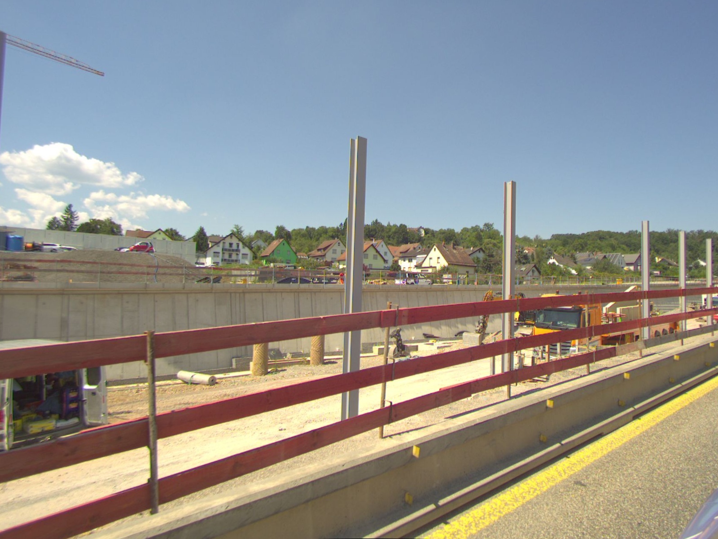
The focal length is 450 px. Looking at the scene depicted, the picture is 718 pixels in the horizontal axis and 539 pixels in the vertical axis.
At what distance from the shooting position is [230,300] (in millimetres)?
29350

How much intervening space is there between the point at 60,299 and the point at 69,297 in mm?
363

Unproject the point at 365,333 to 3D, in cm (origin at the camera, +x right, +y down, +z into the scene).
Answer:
(51, 480, 3509)

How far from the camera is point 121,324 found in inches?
973

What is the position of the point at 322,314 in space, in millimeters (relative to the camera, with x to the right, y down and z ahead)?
(-2674, 3221, 33345)

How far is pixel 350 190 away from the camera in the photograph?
7981mm

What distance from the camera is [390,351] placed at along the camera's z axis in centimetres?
3272

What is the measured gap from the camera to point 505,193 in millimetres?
11207

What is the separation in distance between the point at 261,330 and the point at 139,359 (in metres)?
6.61

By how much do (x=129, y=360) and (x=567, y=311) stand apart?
2359 centimetres

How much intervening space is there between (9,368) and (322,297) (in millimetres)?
22873

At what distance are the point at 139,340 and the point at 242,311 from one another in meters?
6.51

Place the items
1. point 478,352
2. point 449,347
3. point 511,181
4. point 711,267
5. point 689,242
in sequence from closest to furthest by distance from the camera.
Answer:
point 511,181
point 689,242
point 711,267
point 478,352
point 449,347

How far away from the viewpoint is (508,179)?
37.0 feet

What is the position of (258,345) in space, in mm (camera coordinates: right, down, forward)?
(-6006, 4344, 27004)

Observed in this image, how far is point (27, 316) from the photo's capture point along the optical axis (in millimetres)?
22266

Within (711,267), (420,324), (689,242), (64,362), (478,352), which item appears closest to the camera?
(64,362)

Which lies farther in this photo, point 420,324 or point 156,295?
point 420,324

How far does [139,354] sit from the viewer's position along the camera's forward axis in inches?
981

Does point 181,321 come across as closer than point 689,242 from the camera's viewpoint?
No

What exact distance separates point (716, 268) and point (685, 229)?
5298mm

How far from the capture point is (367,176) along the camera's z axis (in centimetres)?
796

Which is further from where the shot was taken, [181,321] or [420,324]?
[420,324]
